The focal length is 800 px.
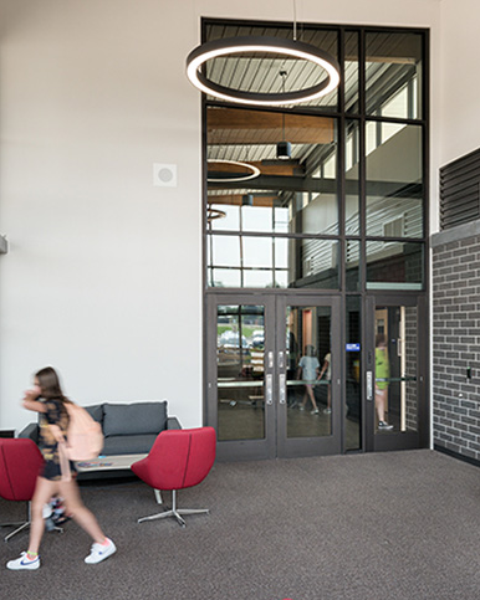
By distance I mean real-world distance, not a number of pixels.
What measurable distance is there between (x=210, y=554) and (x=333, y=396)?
168 inches

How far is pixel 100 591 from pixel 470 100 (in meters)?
6.57

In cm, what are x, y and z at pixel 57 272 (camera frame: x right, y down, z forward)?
(-204, -33, 933)

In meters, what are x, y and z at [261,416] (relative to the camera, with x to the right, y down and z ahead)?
(0.28, 1.36, 9.70)

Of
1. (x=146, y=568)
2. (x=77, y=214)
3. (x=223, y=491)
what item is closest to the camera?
(x=146, y=568)

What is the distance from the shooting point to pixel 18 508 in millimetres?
7508

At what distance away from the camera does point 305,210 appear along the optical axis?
32.4ft

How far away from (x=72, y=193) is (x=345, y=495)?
14.9ft

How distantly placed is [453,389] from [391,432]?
1.01 m

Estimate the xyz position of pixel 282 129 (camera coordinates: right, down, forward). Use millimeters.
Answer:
(534, -2134, 9838)

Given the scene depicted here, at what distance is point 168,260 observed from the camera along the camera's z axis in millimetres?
9515

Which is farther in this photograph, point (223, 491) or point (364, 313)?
point (364, 313)

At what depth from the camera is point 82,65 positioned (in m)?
9.32

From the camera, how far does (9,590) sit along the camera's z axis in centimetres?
529

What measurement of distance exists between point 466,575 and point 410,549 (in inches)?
26.3

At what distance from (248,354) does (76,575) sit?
4506 millimetres

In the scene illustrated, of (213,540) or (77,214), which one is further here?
(77,214)

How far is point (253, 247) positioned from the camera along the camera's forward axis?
9704 mm

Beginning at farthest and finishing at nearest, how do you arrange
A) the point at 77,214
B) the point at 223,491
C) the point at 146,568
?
the point at 77,214
the point at 223,491
the point at 146,568

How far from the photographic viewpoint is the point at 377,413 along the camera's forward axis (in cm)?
993

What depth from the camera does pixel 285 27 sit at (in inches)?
381

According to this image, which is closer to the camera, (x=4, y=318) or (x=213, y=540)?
(x=213, y=540)

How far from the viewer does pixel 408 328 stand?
1004cm
